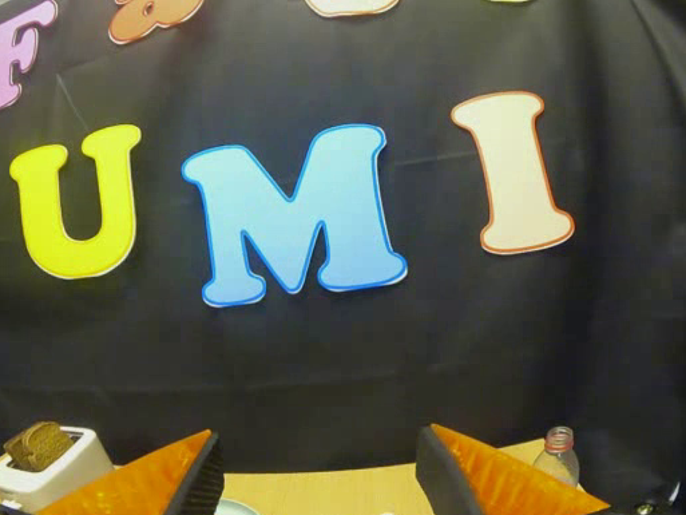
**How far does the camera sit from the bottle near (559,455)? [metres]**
0.414 m, roughly.

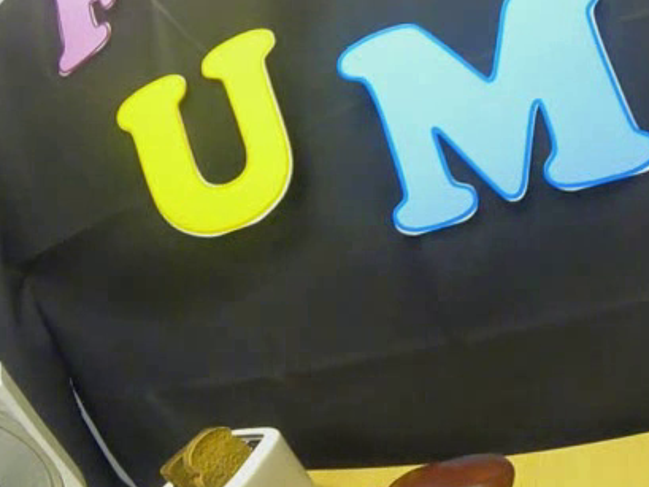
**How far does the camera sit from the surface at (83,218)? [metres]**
0.920 m, roughly.

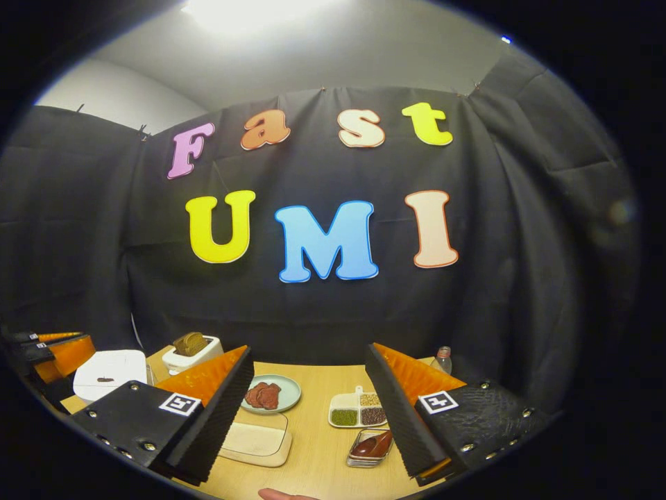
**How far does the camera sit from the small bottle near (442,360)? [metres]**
0.465 m, roughly.

